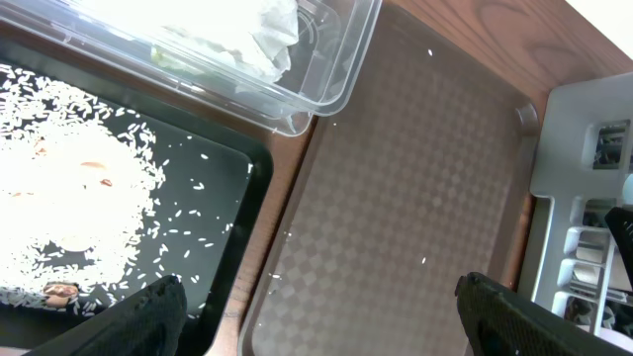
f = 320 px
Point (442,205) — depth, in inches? 15.1 inches
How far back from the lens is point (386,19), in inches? 13.8 inches
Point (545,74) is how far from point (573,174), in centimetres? 15.9 centimetres
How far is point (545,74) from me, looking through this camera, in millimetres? 462 millimetres
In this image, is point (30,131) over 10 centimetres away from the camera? yes
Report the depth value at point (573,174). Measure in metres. 0.401 metres
